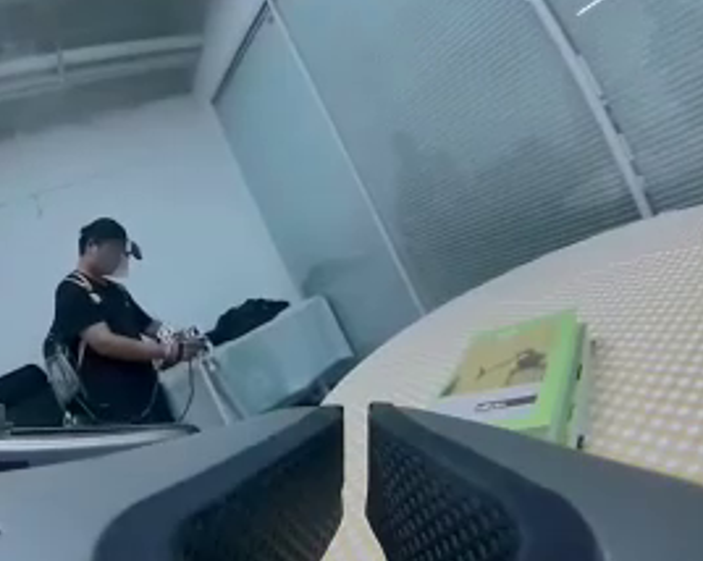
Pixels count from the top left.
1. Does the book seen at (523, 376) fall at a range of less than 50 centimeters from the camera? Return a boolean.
True
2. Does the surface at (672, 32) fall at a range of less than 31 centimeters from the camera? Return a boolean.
False
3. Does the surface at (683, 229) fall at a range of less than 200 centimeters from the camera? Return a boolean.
True
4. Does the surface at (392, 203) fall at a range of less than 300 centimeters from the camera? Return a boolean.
True
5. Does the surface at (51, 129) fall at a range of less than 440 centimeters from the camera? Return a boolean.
True
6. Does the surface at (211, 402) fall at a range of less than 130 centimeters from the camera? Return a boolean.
False
